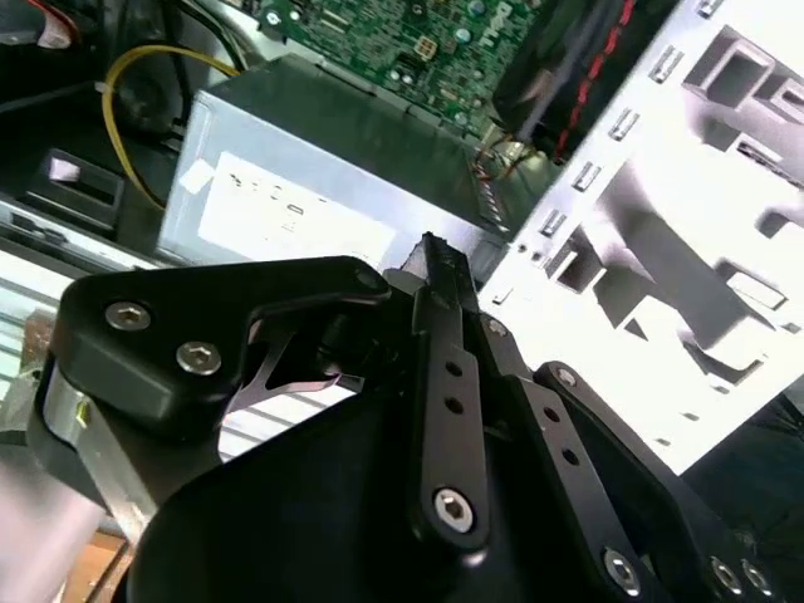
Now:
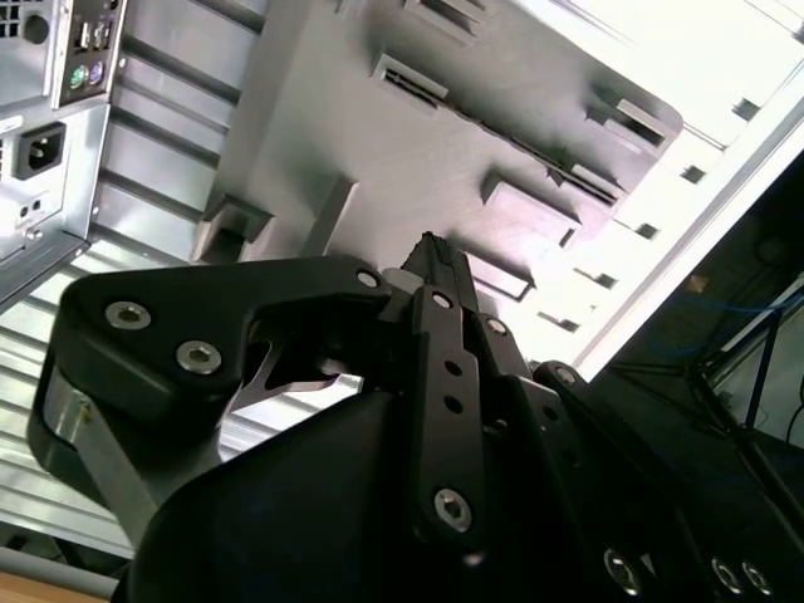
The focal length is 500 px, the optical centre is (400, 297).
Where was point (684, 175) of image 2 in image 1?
out of view
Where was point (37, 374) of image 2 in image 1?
hidden
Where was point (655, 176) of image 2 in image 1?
out of view
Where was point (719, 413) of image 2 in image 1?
[785, 407]
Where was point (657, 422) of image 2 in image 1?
hidden
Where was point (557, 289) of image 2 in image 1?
[794, 301]
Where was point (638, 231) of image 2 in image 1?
out of view
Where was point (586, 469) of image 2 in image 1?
on the gripper
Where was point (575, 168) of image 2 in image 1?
out of view
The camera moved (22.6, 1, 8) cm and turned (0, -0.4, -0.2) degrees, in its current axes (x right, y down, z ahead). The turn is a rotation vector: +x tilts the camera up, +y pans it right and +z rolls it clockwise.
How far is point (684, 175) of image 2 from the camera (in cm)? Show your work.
Match in image 1: out of view, so can't triangulate
Estimated depth ≈ 28.4 cm
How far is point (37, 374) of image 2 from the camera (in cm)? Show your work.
Match in image 1: hidden, so can't triangulate
Estimated depth ≈ 38.6 cm
